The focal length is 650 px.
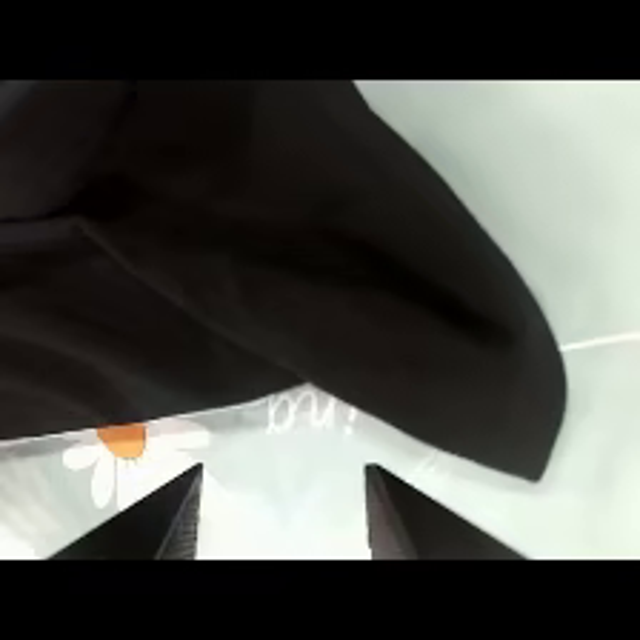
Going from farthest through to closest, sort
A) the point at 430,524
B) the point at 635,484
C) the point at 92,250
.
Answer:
the point at 92,250 > the point at 635,484 > the point at 430,524

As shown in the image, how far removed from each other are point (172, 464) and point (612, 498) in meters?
0.20

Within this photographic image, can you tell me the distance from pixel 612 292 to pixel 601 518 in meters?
0.08

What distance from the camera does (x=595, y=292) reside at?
19.2 centimetres

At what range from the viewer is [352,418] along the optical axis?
0.26 m

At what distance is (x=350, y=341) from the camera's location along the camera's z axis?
235mm

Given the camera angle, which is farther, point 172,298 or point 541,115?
point 172,298

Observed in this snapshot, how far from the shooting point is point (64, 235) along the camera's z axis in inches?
11.44

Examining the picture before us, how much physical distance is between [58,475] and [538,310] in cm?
29.0

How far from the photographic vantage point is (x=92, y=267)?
29.3cm

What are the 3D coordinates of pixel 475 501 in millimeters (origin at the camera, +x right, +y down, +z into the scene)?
(72, 53, 239)

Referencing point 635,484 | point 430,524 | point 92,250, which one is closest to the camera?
point 430,524

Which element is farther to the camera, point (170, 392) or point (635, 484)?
point (170, 392)

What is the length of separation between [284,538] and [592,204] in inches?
7.53

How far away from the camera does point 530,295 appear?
19.9cm

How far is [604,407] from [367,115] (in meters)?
0.12

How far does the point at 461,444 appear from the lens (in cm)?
22.5

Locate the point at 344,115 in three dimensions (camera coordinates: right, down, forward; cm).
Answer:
(2.1, -7.6, 20.8)

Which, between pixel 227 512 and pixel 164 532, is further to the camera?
pixel 227 512

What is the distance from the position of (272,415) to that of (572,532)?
120 mm

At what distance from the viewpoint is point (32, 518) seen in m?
0.41

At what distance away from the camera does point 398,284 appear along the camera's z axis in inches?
8.64

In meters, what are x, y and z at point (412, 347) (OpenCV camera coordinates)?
(0.046, -0.003, 0.224)
